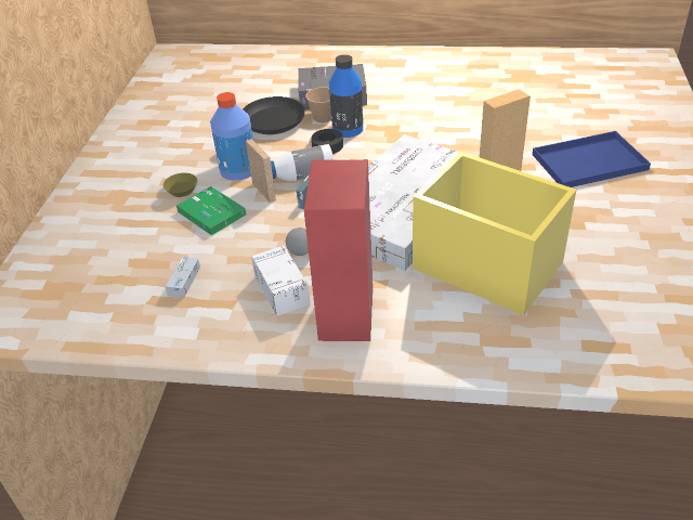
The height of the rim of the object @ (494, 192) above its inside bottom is 12.3 centimeters.
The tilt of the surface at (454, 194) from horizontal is 90°.
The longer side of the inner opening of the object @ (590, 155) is 15.6 centimeters.
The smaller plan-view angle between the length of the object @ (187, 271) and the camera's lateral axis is 78°.
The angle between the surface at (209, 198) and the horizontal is 0°.
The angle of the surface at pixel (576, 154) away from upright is 90°.
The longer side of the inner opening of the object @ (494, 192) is 16.2 centimeters.
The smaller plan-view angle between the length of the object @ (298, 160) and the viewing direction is 77°.
